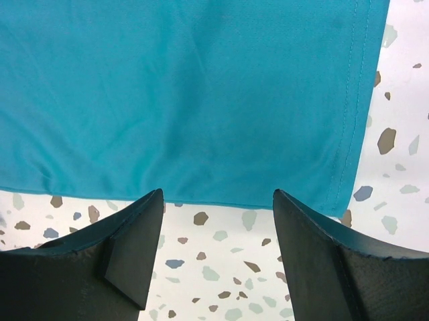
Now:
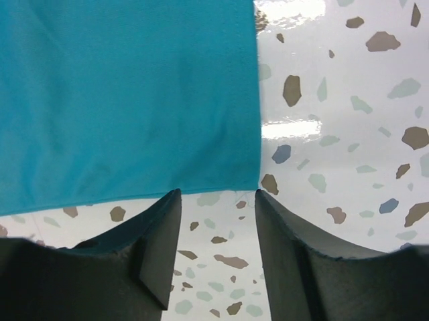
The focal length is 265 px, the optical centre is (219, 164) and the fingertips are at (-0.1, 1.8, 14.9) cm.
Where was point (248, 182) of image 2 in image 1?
[336, 209]
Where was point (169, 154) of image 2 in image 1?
[270, 172]
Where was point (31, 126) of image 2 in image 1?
[158, 128]
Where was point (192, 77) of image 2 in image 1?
[308, 111]
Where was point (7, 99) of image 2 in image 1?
[146, 103]
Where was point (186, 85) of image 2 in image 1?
[302, 116]
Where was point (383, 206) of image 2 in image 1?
out of view
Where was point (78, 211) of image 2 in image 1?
[166, 209]
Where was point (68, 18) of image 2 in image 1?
[218, 47]
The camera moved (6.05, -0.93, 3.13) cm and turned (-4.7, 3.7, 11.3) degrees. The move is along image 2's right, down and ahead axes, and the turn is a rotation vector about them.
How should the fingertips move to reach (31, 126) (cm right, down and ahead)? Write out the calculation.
Same point in image 1: (158, 128)
Lens distortion: small
With the camera's turn undone = (158, 128) rotated by (4.7, -3.7, -11.3) degrees = (131, 120)
Shift in x = 131 - 31 = 100 px
Pixels from centre = 131 - 219 = -88 px
Depth = (focal length * move right - pixels from centre * move ahead) / shift = (265 * 6.05 - (-88) * 3.13) / 100 = (1603.25 - (-275.44)) / 100 = 1878.69 / 100 = 18.8 cm
Right of the camera: about -13.6 cm
Down from the camera: about -2.8 cm
Offset = (right, down, depth) - fingertips = (-13.6, -2.8, 18.8) - (-0.1, 1.8, 14.9) = (-13.5, -4.6, 3.9) cm
Between the fingers? no
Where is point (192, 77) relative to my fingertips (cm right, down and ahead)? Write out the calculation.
Same point in image 1: (308, 111)
Lens distortion: small
With the camera's turn undone = (308, 111) rotated by (4.7, -3.7, -11.3) degrees = (277, 74)
Shift in x = 277 - 192 = 85 px
Pixels from centre = 277 - 219 = 58 px
Depth = (focal length * move right - pixels from centre * move ahead) / shift = (265 * 6.05 - 58 * 3.13) / 85 = (1603.25 - 181.54) / 85 = 1421.71 / 85 = 16.7 cm
Right of the camera = (x - centre x) * depth / focal length = (192 - 219) * 16.7 / 265 = -1.7 cm
Down from the camera = (y - centre y) * depth / focal length = (77 - 164) * 16.7 / 265 = -5.5 cm
Offset = (right, down, depth) - fingertips = (-1.7, -5.5, 16.7) - (-0.1, 1.8, 14.9) = (-1.6, -7.3, 1.8) cm
Between the fingers? no
